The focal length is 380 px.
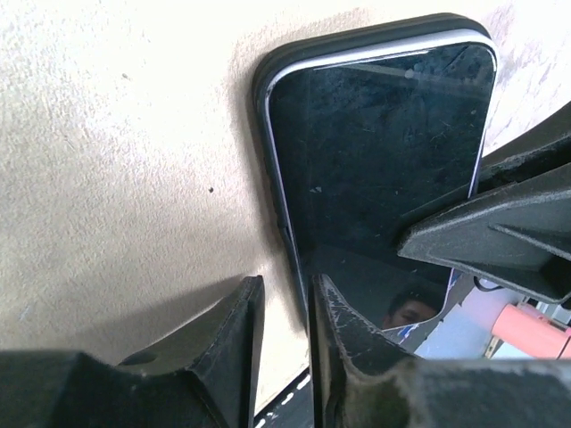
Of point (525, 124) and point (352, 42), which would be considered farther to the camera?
point (525, 124)

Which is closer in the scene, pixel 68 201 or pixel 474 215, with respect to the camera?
pixel 68 201

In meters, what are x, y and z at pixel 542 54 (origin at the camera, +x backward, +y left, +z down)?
(-0.288, -0.202, -0.125)

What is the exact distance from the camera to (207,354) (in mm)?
74

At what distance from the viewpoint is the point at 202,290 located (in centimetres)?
14.0

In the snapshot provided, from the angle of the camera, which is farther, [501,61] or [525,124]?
[525,124]

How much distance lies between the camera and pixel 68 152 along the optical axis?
0.298ft

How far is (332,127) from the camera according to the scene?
0.384 ft

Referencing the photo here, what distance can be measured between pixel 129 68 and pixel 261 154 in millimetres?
51

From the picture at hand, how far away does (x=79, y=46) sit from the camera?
84mm

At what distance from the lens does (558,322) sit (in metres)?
0.644

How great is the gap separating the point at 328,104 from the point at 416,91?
2.7 centimetres

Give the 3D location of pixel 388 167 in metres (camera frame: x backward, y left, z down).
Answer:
(-0.131, -0.036, -0.016)

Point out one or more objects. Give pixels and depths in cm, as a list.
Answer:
- black phone case (351, 36): 10.9 cm

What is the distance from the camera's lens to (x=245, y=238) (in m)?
0.144

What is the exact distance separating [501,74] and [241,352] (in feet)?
0.822

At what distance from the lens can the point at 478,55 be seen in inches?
4.30

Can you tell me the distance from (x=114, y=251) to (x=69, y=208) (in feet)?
0.060
